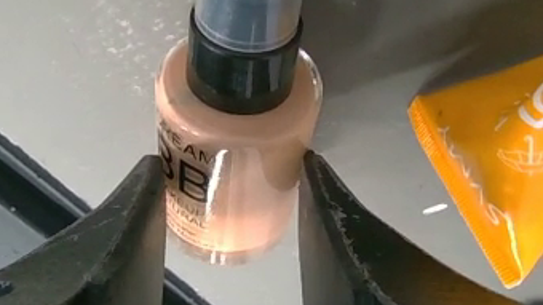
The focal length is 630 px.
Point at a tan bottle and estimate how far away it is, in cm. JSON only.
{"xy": [240, 93], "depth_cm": 12.3}
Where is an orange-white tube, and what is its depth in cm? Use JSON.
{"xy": [524, 139], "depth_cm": 10.9}
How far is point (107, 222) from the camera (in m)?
0.098
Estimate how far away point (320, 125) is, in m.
0.168
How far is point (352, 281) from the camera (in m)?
0.078
